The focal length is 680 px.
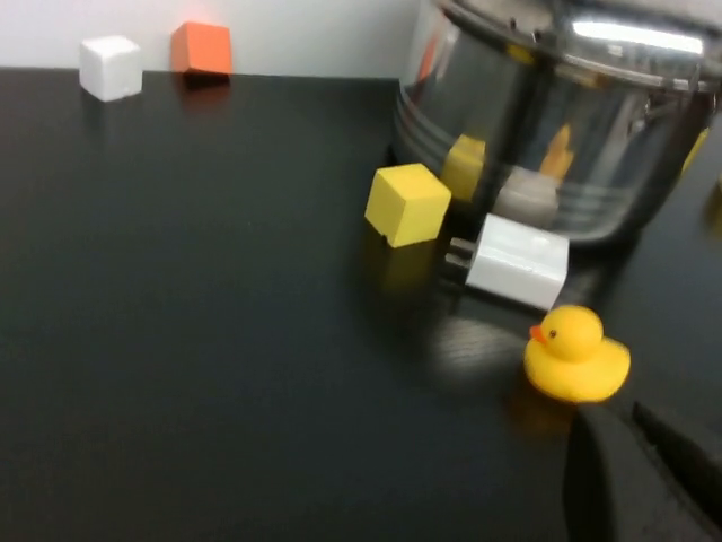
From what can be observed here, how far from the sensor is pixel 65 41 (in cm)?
51.7

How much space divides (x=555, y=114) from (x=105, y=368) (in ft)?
0.898

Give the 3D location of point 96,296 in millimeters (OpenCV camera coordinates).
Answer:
(-124, 8, 326)

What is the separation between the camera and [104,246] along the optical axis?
1.160 feet

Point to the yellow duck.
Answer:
(575,356)

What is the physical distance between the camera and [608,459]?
0.091 meters

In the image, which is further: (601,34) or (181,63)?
(181,63)

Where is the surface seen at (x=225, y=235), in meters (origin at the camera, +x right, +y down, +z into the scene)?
(-0.074, -0.025, 0.383)

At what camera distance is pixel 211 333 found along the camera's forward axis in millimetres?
322

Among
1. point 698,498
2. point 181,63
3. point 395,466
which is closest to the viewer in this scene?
point 698,498

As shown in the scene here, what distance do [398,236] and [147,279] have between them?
0.147 meters

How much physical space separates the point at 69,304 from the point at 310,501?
0.147 metres

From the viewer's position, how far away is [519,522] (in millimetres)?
280

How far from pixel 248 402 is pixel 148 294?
0.267ft

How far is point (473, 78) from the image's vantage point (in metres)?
0.407

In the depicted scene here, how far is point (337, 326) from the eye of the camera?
34.5 centimetres

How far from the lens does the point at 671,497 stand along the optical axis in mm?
80

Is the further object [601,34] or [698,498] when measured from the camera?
[601,34]
